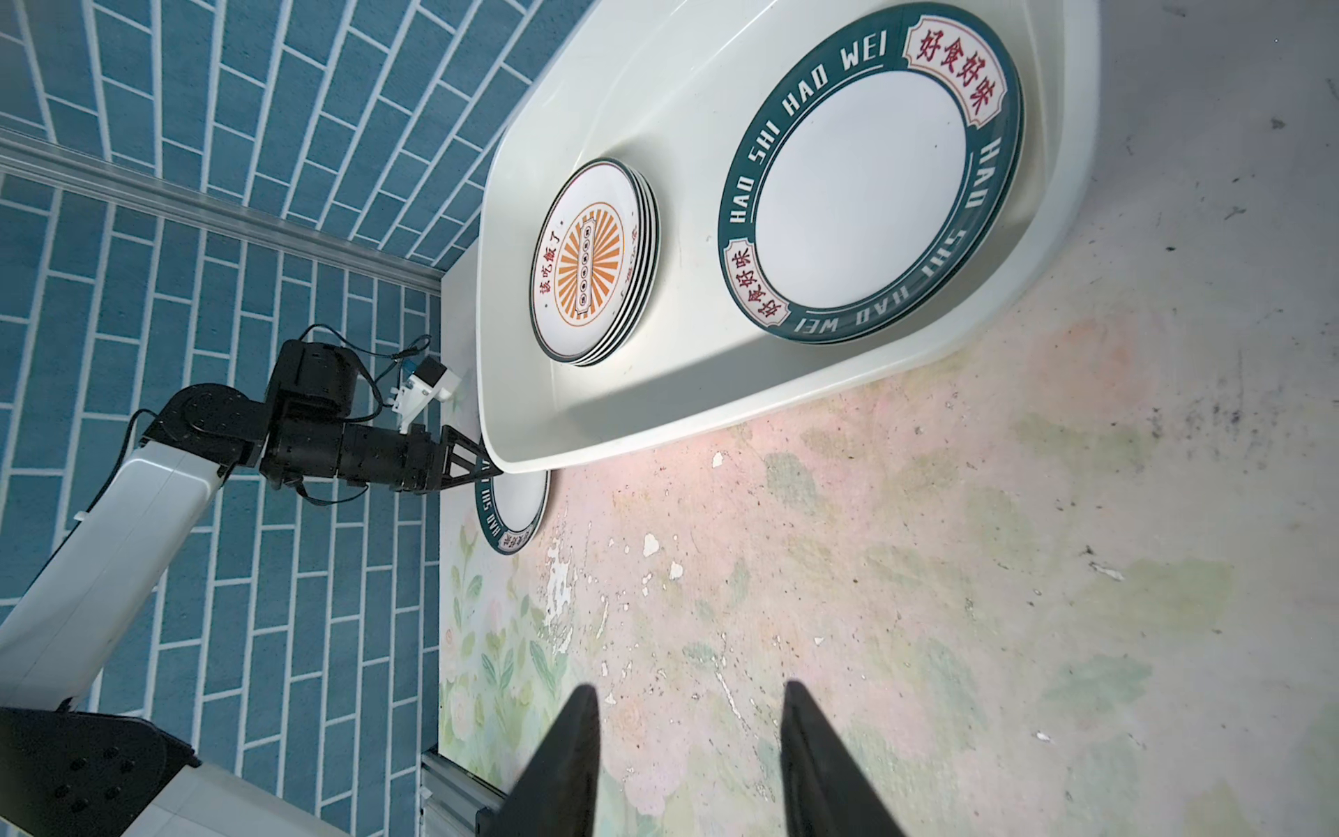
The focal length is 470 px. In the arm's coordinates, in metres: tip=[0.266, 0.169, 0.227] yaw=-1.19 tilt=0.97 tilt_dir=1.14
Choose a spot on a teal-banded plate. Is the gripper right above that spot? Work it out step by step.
Teal-banded plate: at (876, 155)
Where the gripper would land: (968, 593)
Gap right in the picture ≈ -0.019 m
Gap up in the picture ≈ 0.237 m
Picture right, in the arm's axes = (cos(yaw), sin(yaw)) = (cos(-1.19), sin(-1.19)) = (0.372, -0.928)
Picture up, in the arm's axes = (-sin(yaw), cos(yaw)) = (0.928, 0.372)
Move = gap right × picture right + gap up × picture up = -0.019 × (0.372, -0.928) + 0.237 × (0.928, 0.372) = (0.213, 0.106) m
Goal = tip + move = (0.266, 0.169) + (0.213, 0.106) = (0.479, 0.275) m
Length of the move = √(0.213² + 0.106²) = 0.238 m
Lined up (within 0.02 m)? 0.238 ≥ 0.02, so no
